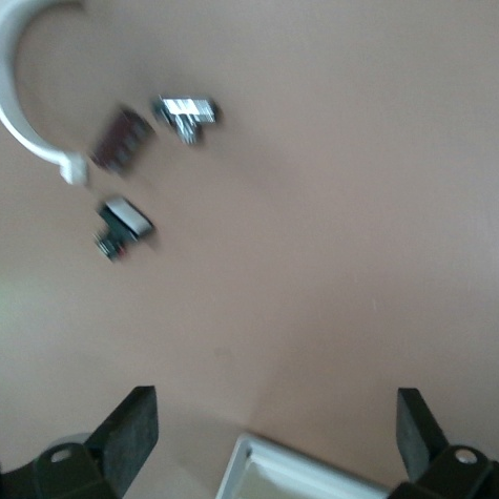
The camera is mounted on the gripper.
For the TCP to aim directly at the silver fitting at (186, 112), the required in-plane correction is ninety-nine millimetres left and one hundred seventy-eight millimetres up.
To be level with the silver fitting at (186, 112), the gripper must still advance two hundred thirty-three millimetres.
